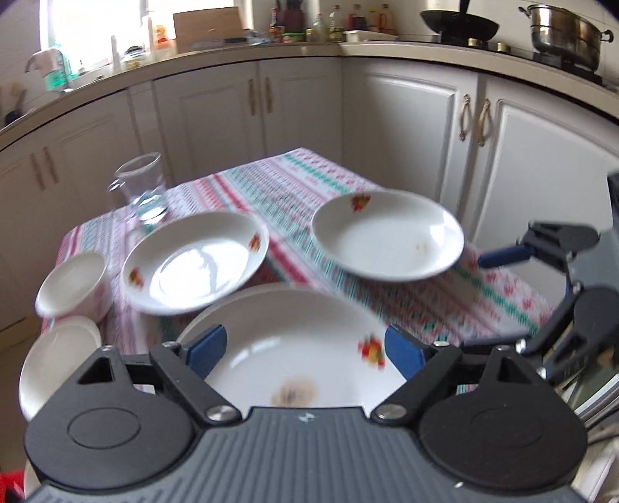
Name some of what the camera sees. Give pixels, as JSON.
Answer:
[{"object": "small white dish", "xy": [58, 368]}]

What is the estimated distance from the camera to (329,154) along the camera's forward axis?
1.26 metres

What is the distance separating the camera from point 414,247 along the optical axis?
33.5cm

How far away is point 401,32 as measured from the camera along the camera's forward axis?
1107 millimetres

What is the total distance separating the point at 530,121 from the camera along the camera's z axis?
50.0cm

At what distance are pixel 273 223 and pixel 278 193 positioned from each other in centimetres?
9.1

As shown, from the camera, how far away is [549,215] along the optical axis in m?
0.55

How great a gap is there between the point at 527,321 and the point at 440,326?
10.9 centimetres

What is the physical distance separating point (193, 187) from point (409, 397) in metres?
0.55

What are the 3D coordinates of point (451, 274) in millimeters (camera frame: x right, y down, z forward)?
(168, 19, 302)

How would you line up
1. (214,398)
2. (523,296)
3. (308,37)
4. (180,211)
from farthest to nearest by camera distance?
(308,37), (180,211), (523,296), (214,398)

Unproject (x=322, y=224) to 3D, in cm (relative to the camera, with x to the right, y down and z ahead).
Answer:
(2.0, -4.1, 35.0)

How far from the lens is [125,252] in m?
0.38

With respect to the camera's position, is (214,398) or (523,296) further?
(523,296)

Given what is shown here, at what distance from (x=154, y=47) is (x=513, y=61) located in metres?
1.40

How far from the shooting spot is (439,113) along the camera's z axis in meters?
0.74

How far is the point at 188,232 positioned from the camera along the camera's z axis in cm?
36.9

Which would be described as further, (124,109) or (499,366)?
(124,109)
